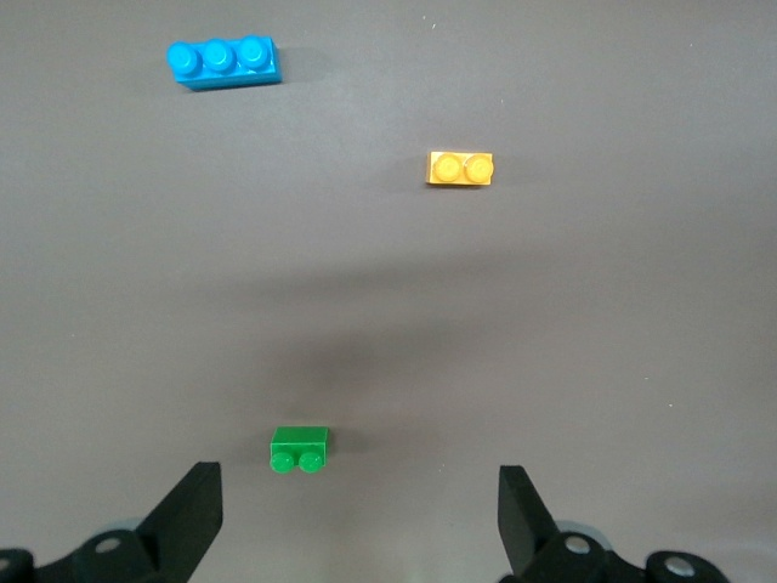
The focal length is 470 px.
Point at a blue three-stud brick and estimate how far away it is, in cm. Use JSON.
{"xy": [225, 62], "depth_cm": 41.6}
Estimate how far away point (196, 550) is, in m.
0.129
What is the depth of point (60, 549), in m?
0.589
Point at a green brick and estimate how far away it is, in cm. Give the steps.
Location: (300, 448)
Opposite edges: (270, 450), (327, 450)
Apparent span = 327 - 270 = 57 px
Real span ≈ 6.6 cm
Depth = focal length × real span / apparent span = 470 × 6.6 / 57 = 54.4 cm
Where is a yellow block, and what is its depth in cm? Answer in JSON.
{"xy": [460, 168], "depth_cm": 46.1}
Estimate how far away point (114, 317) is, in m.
0.520
